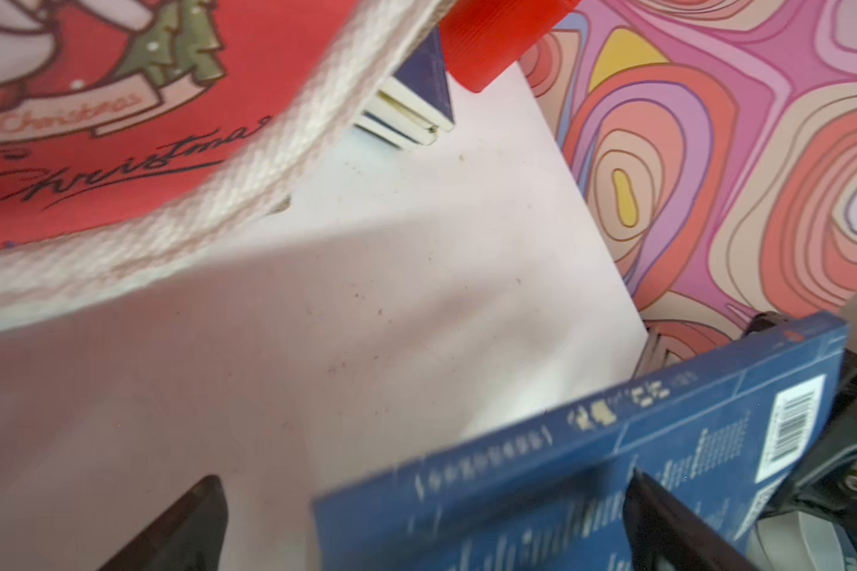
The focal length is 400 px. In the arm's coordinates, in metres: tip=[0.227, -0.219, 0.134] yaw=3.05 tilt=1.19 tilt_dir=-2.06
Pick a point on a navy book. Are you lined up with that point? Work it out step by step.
Navy book: pixel (477, 543)
Going straight down, the gripper lands at: (421, 499)
Gap right in the image ≈ 0.005 m
Gap up in the image ≈ -0.009 m
Image right, in the arm's axes = (cos(yaw), sin(yaw)) = (cos(3.05), sin(3.05)) = (-0.996, 0.091)
Image up, in the arm's axes = (-sin(yaw), cos(yaw)) = (-0.091, -0.996)
Move = gap right × image right + gap up × image up = 0.005 × (-0.996, 0.091) + (-0.009) × (-0.091, -0.996) = (-0.004, 0.009) m
New position = tip + move = (0.227, -0.219) + (-0.004, 0.009) = (0.223, -0.210) m
Length of the move = √((-0.004)² + 0.009²) = 0.010 m
Lined up (within 0.02 m)? 0.010 < 0.02, so yes
